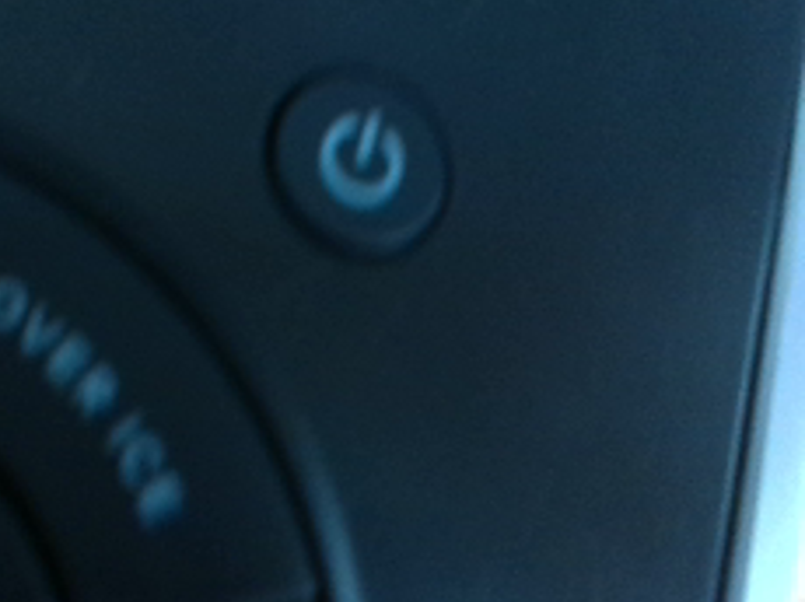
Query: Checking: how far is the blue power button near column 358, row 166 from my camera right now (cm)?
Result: 6.8 cm.
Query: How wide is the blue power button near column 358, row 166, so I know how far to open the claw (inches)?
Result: 0.5 in.
